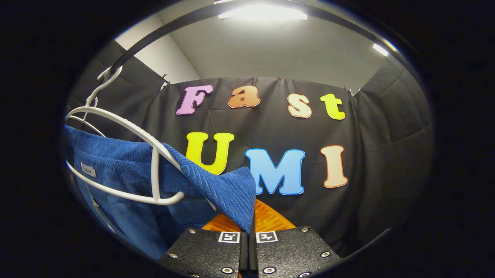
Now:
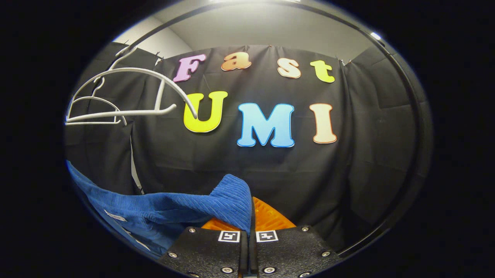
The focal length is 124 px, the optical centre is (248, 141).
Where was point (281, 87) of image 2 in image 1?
[291, 129]
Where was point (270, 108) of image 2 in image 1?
[279, 154]
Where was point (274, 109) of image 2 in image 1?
[284, 155]
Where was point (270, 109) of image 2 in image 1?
[280, 156]
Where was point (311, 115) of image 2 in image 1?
[322, 159]
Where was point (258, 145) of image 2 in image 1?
[266, 193]
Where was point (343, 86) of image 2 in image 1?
[353, 121]
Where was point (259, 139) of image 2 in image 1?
[267, 188]
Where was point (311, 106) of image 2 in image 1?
[322, 150]
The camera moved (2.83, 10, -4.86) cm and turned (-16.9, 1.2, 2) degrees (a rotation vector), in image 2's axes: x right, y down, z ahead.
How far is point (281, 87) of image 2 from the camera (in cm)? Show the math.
In image 1: (291, 129)
Lens distortion: too large to triangulate
Depth by eye ≈ 71.2 cm
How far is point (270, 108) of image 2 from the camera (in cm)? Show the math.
In image 1: (279, 154)
Lens distortion: too large to triangulate
Depth by eye ≈ 71.3 cm
